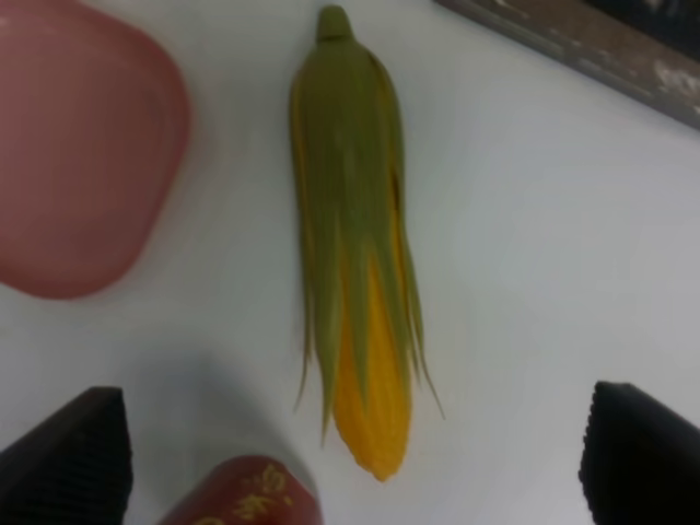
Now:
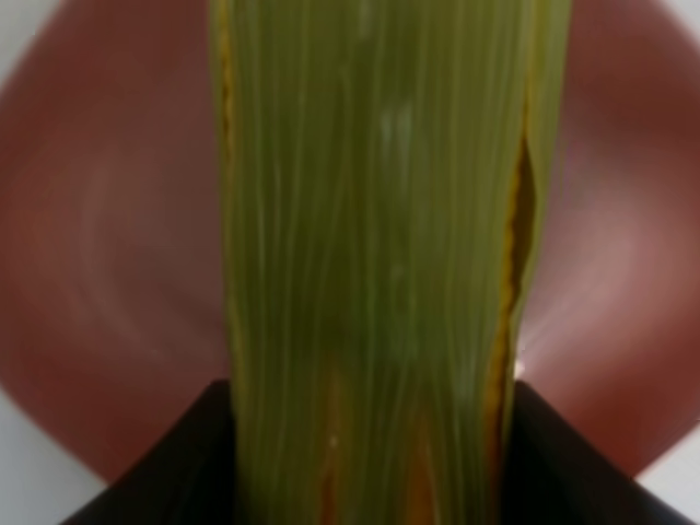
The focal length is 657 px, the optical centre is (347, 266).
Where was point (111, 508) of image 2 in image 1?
on the gripper
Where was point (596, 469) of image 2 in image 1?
on the gripper
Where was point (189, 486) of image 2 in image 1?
on the gripper
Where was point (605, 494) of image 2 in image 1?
on the gripper
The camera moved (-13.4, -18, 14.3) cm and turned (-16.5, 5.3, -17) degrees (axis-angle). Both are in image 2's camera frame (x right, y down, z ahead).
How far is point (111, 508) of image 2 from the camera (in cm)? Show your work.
Same point in image 1: it moves with the camera, so can't triangulate
Depth by eye ≈ 7.8 cm
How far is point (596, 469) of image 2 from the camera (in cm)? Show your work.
Same point in image 1: it moves with the camera, so can't triangulate
Depth by eye ≈ 8.8 cm
